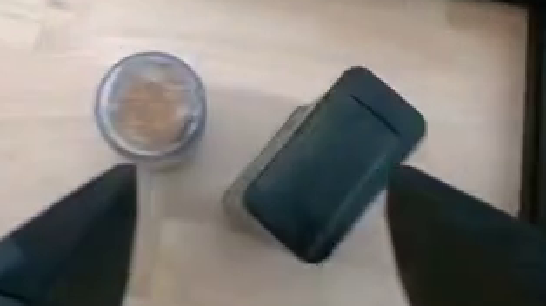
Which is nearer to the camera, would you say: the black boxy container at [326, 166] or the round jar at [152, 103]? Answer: It looks like the black boxy container is nearer.
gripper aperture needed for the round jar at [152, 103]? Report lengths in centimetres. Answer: The round jar at [152, 103]: about 3.8 cm.
